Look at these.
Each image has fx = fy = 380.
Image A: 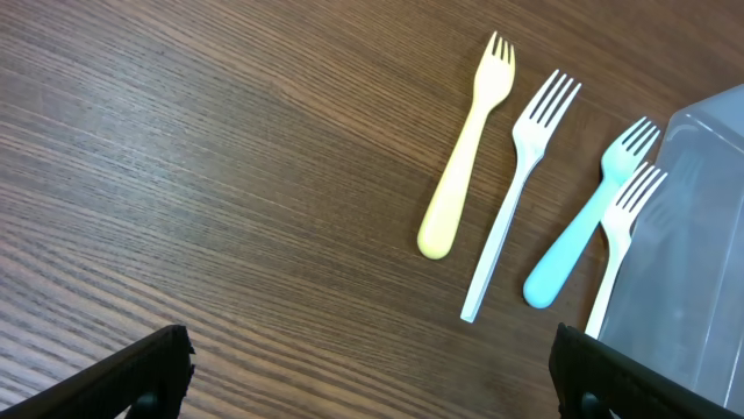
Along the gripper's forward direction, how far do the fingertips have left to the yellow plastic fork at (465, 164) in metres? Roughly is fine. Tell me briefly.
Looks like 0.15 m.

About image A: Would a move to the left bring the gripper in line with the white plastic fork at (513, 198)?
No.

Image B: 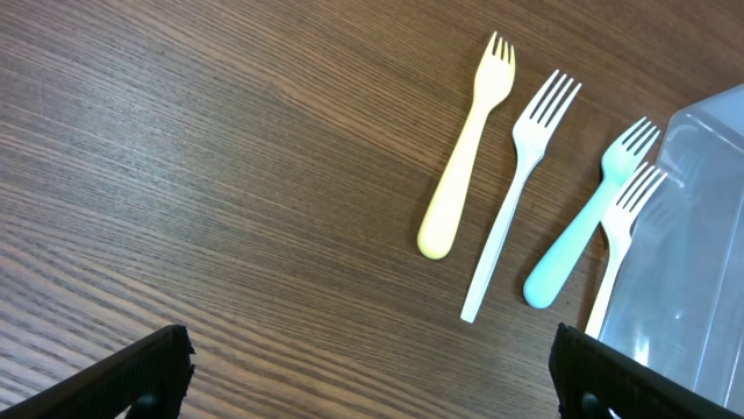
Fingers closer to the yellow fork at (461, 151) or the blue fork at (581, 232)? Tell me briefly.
It would be the yellow fork.

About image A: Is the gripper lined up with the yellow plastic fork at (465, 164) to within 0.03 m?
No.

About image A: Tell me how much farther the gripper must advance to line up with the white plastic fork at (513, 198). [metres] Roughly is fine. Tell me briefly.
Approximately 0.15 m.

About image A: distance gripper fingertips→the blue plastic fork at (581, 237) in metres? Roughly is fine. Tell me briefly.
0.21 m.

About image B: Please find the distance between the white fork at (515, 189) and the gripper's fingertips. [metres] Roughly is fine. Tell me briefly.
I estimate 0.18 m.

